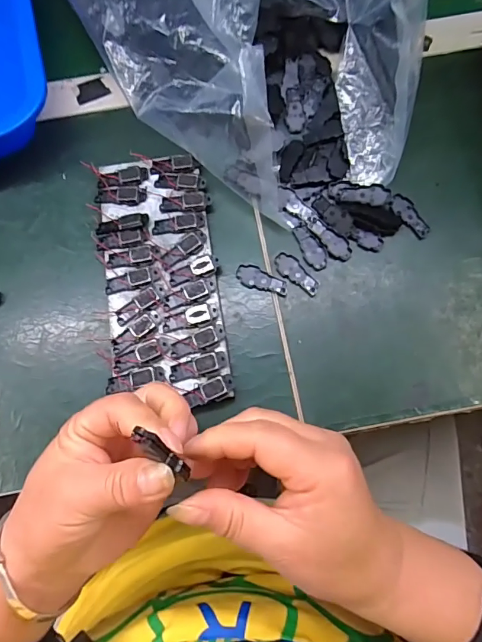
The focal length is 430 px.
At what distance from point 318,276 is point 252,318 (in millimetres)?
58

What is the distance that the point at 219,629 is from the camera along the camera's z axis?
25.6cm

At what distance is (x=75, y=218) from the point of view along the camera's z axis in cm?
33.8

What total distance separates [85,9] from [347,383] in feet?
1.141

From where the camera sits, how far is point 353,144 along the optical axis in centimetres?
33.6

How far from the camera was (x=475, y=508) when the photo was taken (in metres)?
0.974

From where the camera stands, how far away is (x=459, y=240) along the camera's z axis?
32.2cm

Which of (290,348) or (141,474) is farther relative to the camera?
(290,348)

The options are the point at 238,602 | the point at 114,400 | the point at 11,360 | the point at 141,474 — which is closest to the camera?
the point at 141,474

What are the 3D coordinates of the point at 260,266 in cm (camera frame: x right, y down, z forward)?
(1.4, -4.1, 32.0)

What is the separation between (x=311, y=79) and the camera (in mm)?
363

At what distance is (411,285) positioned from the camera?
31.5 cm

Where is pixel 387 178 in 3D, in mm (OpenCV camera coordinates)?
(113, -110, 333)

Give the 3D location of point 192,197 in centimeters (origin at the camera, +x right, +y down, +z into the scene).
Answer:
(-3.7, -9.4, 32.7)

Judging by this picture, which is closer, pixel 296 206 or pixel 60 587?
pixel 60 587

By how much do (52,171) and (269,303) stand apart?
210mm

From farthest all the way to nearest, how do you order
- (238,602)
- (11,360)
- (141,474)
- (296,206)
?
(296,206), (11,360), (238,602), (141,474)

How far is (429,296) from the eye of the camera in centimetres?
31.1

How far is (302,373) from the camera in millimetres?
296

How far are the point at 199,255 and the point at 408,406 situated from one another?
7.05 inches

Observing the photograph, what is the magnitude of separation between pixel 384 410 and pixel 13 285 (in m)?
0.281

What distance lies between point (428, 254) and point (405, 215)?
0.114ft
